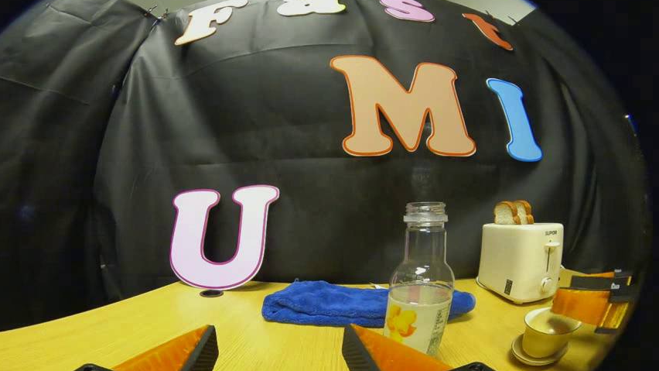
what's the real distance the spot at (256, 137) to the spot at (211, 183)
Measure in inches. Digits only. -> 7.9
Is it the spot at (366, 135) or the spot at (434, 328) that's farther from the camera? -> spot at (366, 135)
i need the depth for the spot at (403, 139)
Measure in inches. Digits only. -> 23.6
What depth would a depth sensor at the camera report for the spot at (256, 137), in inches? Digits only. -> 25.7
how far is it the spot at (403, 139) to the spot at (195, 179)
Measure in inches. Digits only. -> 23.2
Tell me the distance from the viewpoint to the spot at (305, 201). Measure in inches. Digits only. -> 25.0
